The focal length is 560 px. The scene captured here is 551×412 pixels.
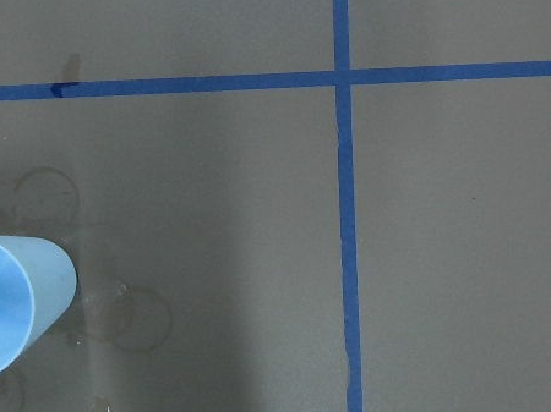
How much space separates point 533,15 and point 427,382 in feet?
0.817

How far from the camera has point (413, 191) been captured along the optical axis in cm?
36.6

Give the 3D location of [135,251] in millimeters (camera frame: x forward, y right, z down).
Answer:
(376, -92, 30)

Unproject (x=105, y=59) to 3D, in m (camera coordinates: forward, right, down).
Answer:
(0.370, -0.111, -0.097)

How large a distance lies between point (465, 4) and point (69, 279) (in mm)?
309

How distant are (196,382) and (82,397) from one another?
0.076m

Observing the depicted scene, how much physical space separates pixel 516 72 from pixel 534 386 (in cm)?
20.5

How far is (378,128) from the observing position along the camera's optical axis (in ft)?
1.196

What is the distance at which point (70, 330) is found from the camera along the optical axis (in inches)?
15.01

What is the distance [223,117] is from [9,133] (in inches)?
5.59

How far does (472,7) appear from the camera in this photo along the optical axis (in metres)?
0.358

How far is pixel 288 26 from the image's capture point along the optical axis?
36.3 centimetres

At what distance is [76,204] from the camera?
14.81 inches

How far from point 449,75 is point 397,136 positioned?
0.052 meters

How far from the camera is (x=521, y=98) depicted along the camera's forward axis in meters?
0.360

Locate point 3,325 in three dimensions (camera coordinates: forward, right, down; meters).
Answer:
(0.367, -0.173, 0.076)

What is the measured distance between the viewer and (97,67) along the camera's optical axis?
1.214 feet

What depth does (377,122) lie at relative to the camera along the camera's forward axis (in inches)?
14.35
